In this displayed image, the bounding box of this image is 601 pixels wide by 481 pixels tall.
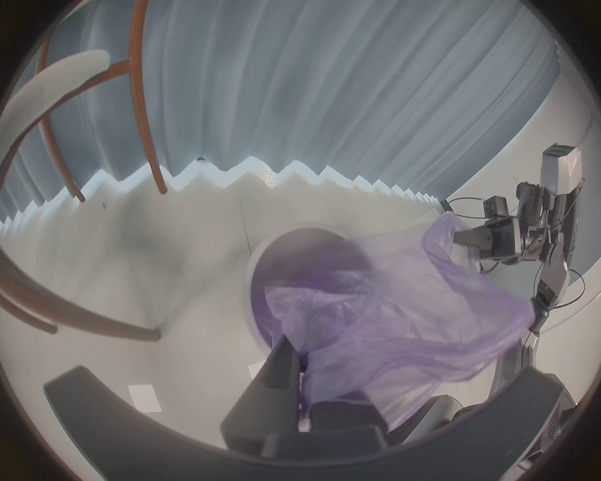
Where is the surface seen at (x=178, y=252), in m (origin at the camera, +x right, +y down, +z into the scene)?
(-0.321, 0.030, 0.366)

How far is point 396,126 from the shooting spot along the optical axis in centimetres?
54.1

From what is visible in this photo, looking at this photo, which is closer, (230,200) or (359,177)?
(230,200)

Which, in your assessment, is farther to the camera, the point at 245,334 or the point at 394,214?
the point at 394,214

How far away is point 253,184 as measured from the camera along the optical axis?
576 millimetres

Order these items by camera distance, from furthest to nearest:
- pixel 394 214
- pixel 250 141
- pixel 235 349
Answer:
1. pixel 394 214
2. pixel 250 141
3. pixel 235 349

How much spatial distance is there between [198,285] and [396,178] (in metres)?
1.162

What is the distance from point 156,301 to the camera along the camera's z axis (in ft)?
0.952

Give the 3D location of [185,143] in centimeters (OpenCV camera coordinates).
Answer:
(-35.7, -30.4, 38.8)

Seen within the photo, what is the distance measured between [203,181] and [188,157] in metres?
0.098

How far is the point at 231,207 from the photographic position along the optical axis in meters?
0.494

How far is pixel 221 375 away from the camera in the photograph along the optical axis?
26.7 centimetres

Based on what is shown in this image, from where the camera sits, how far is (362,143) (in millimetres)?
630

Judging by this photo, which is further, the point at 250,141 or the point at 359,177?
the point at 359,177

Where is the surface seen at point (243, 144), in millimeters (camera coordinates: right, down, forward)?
(-194, -327, 480)

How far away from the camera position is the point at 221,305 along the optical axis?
35.0 centimetres

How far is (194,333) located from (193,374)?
9.3cm

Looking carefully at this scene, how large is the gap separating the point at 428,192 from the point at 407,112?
1.107 m

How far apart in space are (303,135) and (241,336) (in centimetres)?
70.9

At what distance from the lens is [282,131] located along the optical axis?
47.9 centimetres

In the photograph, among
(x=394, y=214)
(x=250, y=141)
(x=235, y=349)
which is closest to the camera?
(x=235, y=349)

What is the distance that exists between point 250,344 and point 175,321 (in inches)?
7.23

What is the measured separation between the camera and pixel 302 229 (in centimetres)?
26.4
